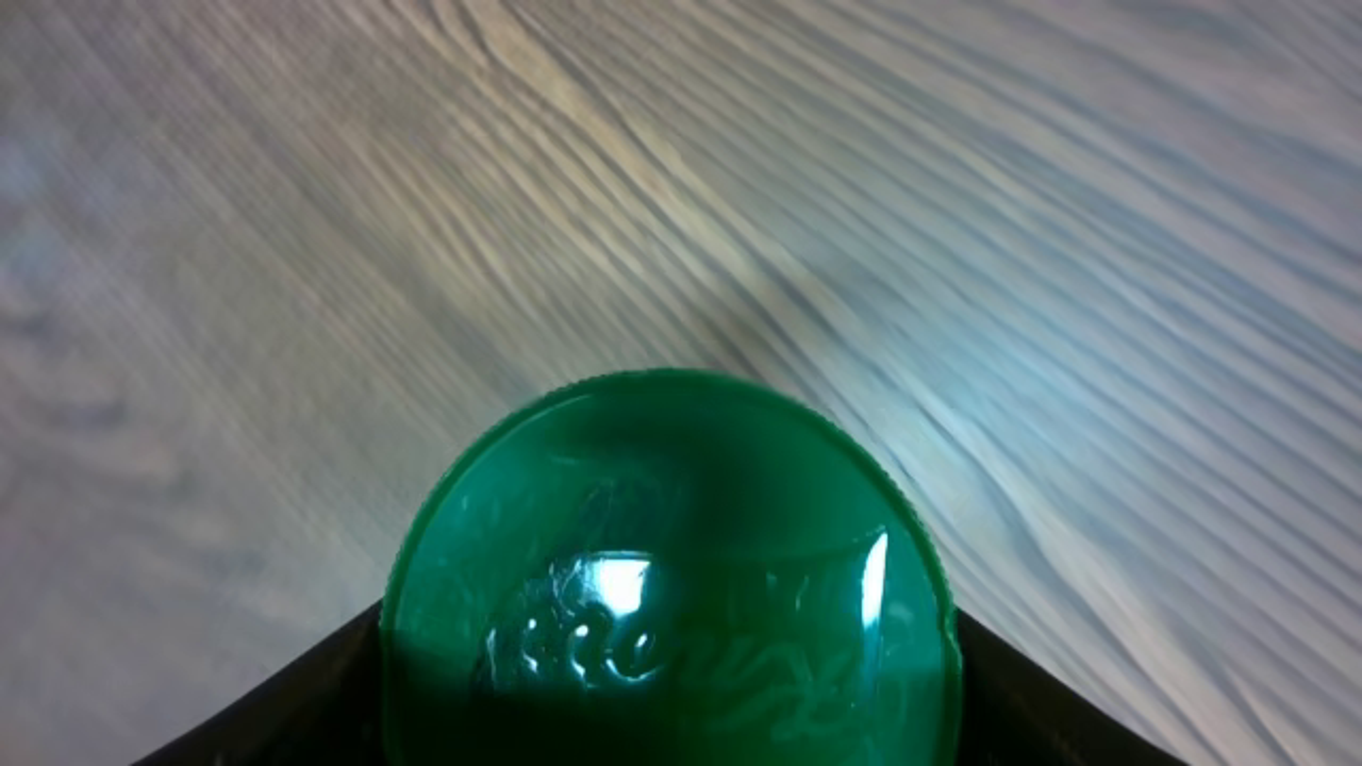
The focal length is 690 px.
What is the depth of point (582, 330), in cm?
18.6
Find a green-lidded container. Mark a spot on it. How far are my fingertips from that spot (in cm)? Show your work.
Where the fingertips would meet: at (673, 633), depth ≈ 9.5 cm
Green-lidded container: at (669, 596), depth ≈ 7.4 cm
Forward = object depth - fingertip depth = 7.4 - 9.5 = -2.1 cm
Right of the fingertips ≈ 0.0 cm
Down from the fingertips ≈ -1.2 cm
Straight-line distance = √(forward² + right² + down²) = √((-2.1)² + 0.0² + (-1.2)²) = 2.4 cm
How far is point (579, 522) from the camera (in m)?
0.08
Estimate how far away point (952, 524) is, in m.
0.17
